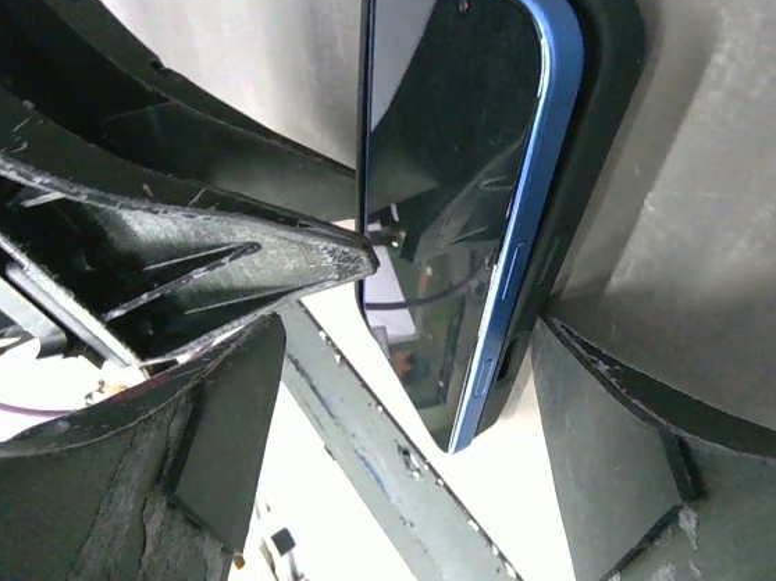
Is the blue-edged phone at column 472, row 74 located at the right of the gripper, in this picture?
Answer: yes
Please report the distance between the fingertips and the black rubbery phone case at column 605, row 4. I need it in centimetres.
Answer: 9.2
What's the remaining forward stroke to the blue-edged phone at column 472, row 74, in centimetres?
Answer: 1.7
